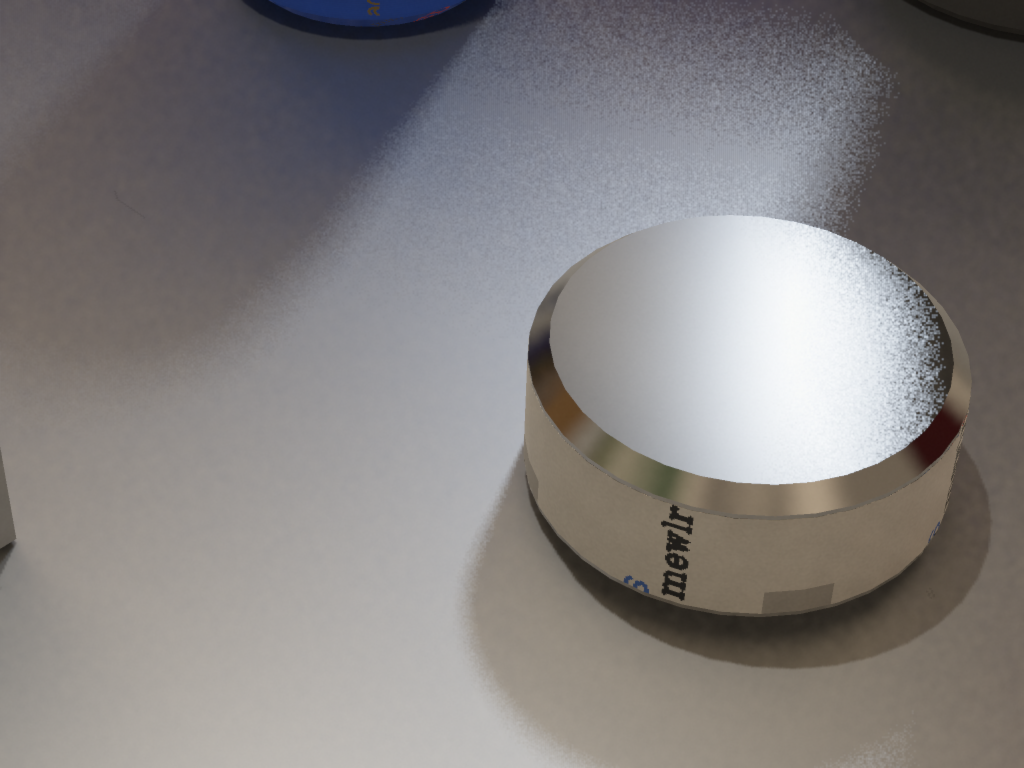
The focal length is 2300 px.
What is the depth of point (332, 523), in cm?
45.0
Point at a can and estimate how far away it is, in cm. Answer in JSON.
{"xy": [743, 415], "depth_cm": 42.4}
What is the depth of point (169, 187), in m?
0.526
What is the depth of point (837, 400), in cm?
42.8
